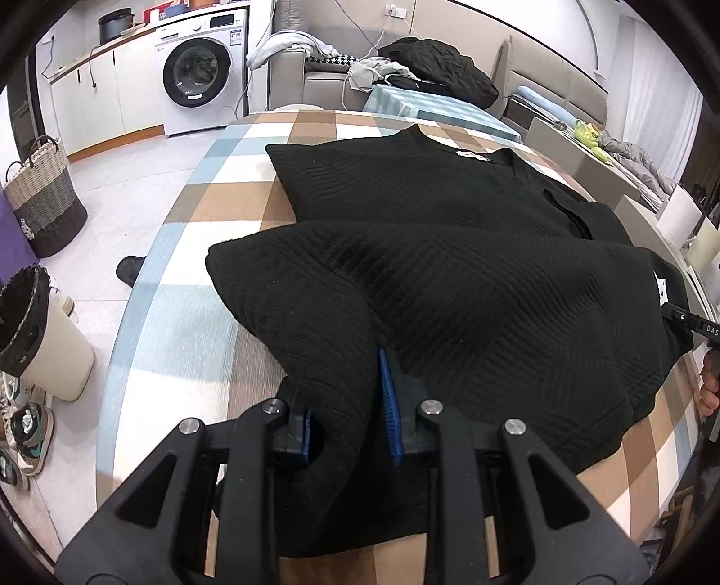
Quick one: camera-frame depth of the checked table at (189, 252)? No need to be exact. 19 centimetres
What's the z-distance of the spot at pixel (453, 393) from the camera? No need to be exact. 13 centimetres
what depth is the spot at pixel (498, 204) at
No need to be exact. 25 centimetres
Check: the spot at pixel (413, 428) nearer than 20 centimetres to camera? yes
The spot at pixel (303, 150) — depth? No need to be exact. 25 centimetres
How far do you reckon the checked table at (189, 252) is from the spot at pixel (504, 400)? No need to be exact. 24 centimetres
